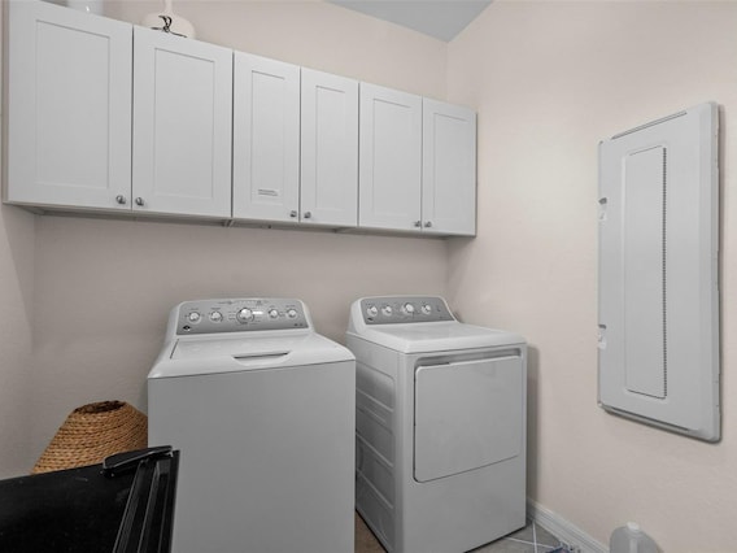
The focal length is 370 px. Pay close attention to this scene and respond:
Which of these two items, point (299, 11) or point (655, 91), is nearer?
point (655, 91)

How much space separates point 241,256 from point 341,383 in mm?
1026

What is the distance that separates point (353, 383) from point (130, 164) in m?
1.30

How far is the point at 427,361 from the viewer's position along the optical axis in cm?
163

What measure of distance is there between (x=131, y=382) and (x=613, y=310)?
2.27m

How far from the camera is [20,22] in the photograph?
1.46 metres

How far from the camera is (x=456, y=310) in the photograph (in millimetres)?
2542

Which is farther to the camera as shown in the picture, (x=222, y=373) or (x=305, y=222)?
(x=305, y=222)

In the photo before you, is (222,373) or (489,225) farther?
(489,225)

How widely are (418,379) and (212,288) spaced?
47.8 inches

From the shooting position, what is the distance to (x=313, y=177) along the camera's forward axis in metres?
1.95

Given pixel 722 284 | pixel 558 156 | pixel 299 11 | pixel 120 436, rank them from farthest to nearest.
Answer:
1. pixel 299 11
2. pixel 558 156
3. pixel 120 436
4. pixel 722 284

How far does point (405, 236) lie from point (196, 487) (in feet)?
5.88

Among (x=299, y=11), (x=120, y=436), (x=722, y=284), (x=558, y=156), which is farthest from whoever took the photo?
(x=299, y=11)

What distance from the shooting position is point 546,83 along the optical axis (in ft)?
6.17

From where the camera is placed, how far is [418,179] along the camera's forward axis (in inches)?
86.0

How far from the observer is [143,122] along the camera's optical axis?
64.1 inches

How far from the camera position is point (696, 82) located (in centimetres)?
129

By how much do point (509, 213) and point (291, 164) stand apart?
123cm

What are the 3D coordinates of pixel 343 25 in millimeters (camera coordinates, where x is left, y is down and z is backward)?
(153, -1573, -2339)

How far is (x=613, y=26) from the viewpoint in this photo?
1.57m

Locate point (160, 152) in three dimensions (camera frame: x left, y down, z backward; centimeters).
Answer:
(90, -54, -166)

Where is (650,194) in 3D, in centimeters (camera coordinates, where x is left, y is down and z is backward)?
(-109, -32, -138)
